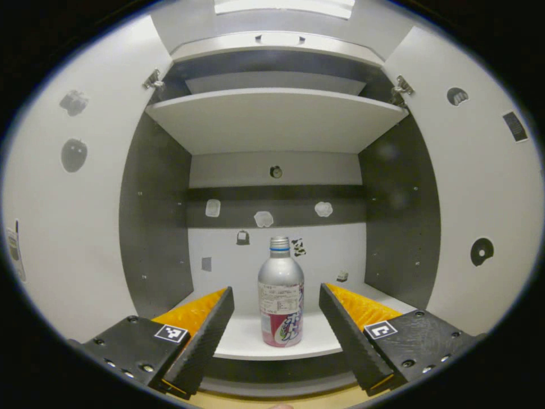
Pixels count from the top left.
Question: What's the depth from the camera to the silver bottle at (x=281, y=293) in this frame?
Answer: 0.194 m.

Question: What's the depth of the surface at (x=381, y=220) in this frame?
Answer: 0.381 m.

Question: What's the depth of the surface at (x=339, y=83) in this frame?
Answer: 0.350 m.

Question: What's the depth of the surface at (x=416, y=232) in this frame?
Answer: 0.253 m.

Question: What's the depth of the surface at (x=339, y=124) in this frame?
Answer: 0.327 m.

